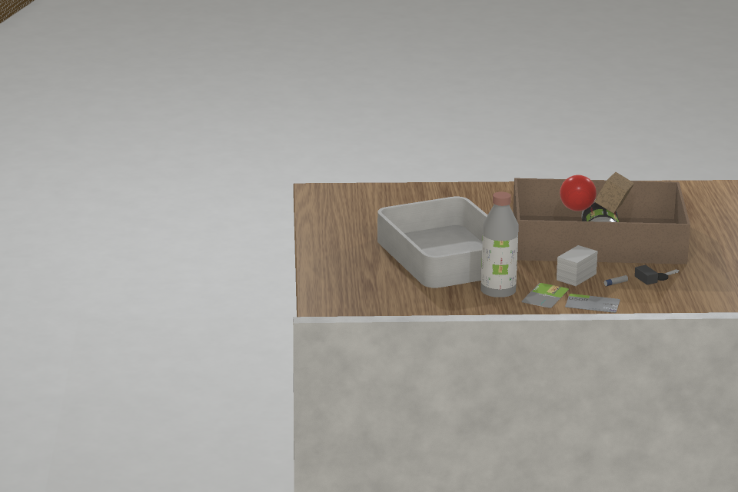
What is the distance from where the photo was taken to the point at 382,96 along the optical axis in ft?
21.64

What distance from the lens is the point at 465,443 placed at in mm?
3037

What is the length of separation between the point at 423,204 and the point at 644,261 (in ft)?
1.34

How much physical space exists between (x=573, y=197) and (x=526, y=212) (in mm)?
156

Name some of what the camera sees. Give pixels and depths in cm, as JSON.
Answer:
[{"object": "block", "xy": [576, 265], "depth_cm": 354.6}, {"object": "card", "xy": [545, 295], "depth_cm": 352.4}]

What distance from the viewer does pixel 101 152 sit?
6.12m

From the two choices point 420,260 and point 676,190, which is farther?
point 676,190

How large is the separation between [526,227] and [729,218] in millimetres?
442

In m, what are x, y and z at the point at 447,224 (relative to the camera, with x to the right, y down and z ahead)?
(0.142, -0.040, 3.785)

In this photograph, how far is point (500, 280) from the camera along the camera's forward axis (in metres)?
3.50

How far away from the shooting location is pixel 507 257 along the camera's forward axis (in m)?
3.49

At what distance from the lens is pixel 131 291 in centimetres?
524.5

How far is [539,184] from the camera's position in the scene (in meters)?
3.81

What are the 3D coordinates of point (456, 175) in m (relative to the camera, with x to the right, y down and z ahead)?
(0.251, -0.202, 5.984)

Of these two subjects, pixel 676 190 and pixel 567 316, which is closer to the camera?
pixel 567 316

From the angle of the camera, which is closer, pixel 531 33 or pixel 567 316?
pixel 567 316

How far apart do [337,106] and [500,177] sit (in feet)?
2.48

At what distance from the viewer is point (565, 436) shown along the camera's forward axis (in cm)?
304.0
